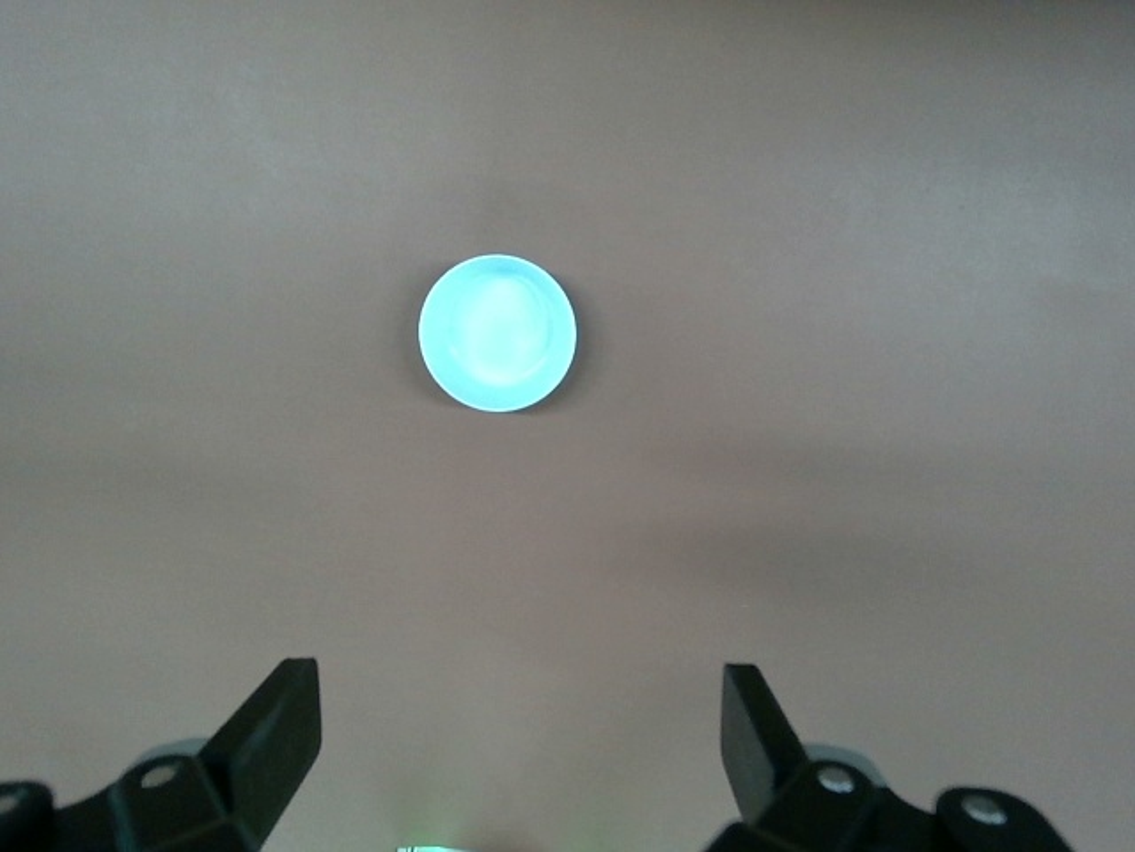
Question: the blue bowl, width
(Unit: cm)
Answer: approx. 12.6 centimetres

Question: Quick one: depth of the blue bowl (cm)?
Answer: approx. 56.5 centimetres

